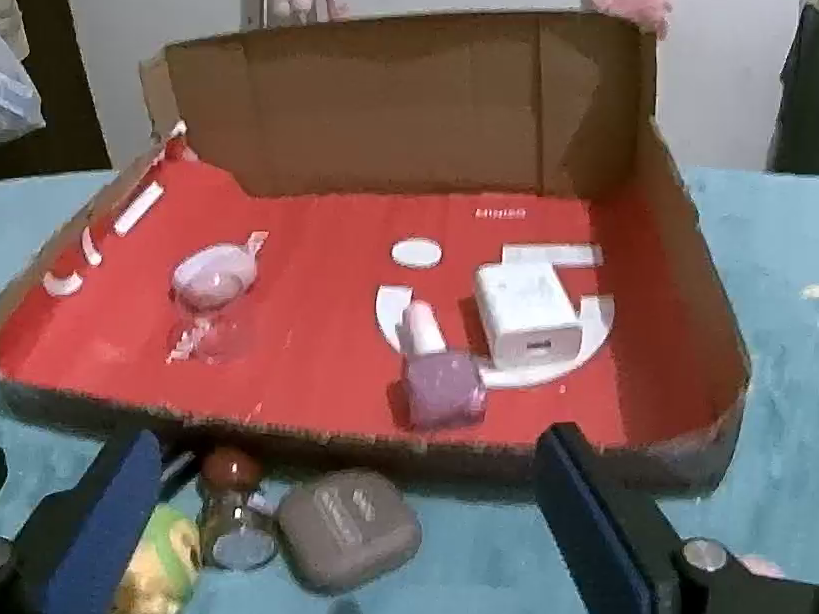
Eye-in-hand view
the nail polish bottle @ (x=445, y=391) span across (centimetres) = 3.2
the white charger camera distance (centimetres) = 29.2
